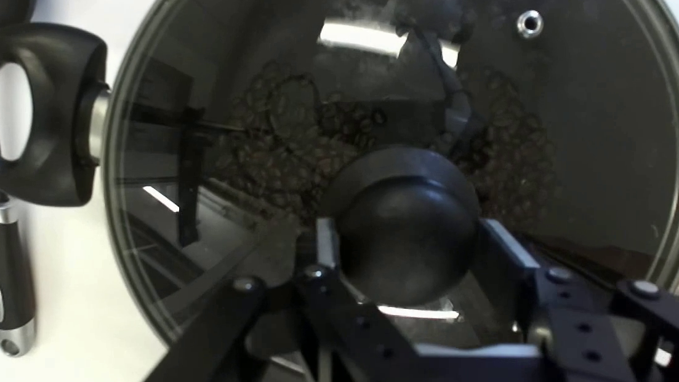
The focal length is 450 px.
distance from camera to the black knob at 410,238	15.5 centimeters
distant one of point 674,220, point 660,376	point 674,220
estimated depth of point 56,194	20.9 centimeters
point 108,369 or point 630,322 in front	point 630,322
range to point 303,288	11.9 centimeters
